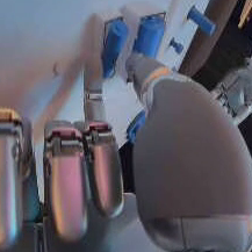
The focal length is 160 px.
Along the camera's viewing axis, the point at 28,66 is 94 mm out.
The vector from the point at 119,97 to the cylinder seen at 116,42 has a length of 116 mm.
The camera is separated from the cylinder seen at 116,42 by 111 mm.
The camera sees the point at 135,35 at a depth of 131 mm.
The estimated distance from the point at 80,23 to the point at 3,65 is 61 mm.
Depth comparison of the point at 3,65 and the point at 119,97: the farther is the point at 119,97.
